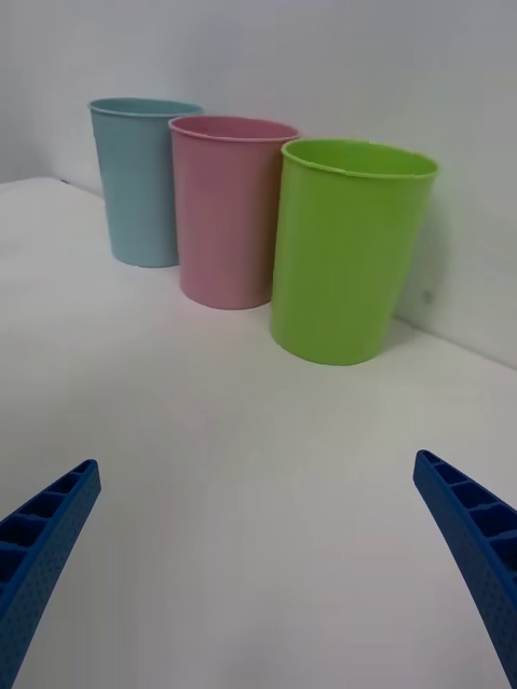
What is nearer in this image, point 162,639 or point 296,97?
point 162,639

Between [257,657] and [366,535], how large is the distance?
0.123 m

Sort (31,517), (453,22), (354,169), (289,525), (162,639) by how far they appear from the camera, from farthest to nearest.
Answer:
(354,169), (453,22), (289,525), (162,639), (31,517)

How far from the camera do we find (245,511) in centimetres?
34.6

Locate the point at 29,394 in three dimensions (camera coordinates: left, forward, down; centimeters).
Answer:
(23.6, 43.3, 5.2)

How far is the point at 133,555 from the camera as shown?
1.008 feet

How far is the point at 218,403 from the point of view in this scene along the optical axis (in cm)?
44.7

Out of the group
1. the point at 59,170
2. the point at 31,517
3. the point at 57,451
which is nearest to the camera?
the point at 31,517

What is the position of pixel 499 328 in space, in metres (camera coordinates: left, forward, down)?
(-0.305, 0.537, -0.020)

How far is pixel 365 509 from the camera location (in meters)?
0.357

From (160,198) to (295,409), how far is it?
38.0 centimetres

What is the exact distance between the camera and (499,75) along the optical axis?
42.8cm

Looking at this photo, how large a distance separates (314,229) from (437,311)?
0.248m

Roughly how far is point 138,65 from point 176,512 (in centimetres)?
73.0

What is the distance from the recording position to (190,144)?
0.484 metres

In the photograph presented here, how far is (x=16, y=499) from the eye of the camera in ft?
1.101

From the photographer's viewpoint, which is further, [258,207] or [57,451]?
[258,207]

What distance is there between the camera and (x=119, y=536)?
0.319 m

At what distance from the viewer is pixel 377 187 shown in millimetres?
389

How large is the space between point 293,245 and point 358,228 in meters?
0.077

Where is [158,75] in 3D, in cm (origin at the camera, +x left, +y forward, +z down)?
(16.6, 69.7, -44.7)

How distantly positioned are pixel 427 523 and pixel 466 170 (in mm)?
384

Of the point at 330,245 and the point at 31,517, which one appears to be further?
the point at 330,245
